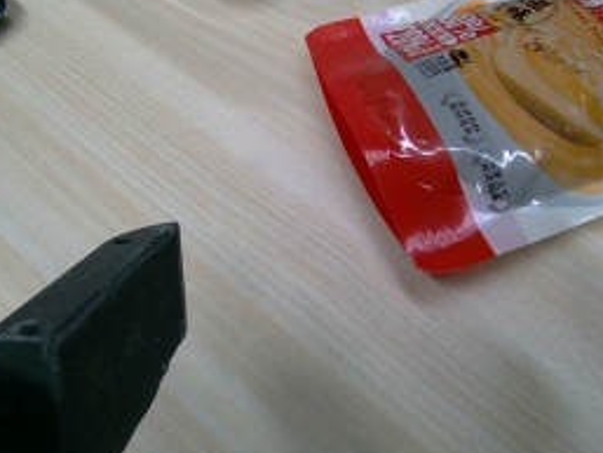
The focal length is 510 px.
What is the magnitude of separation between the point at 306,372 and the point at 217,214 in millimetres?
49

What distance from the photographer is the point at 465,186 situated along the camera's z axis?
0.13m

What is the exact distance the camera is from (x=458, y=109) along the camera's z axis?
0.432 ft

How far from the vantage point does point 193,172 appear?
0.493ft

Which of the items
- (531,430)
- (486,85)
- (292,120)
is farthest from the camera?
(292,120)

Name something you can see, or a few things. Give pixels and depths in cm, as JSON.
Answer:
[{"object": "white pouch", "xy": [573, 76], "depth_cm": 13.4}]

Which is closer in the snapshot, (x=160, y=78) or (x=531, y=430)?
(x=531, y=430)

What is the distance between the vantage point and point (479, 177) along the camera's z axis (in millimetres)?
126

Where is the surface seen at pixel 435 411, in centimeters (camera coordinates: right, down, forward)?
(3.0, 4.2, 11.4)

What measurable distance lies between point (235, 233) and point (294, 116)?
0.139 ft

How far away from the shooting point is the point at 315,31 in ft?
0.53

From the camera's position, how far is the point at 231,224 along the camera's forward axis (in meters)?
0.14

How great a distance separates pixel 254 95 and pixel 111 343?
109 mm

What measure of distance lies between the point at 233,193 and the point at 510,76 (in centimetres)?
8.4

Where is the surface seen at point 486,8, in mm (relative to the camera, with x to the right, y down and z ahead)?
(60, -70, 156)

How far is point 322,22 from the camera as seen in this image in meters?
0.18

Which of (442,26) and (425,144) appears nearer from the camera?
(425,144)

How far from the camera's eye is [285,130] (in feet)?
0.51
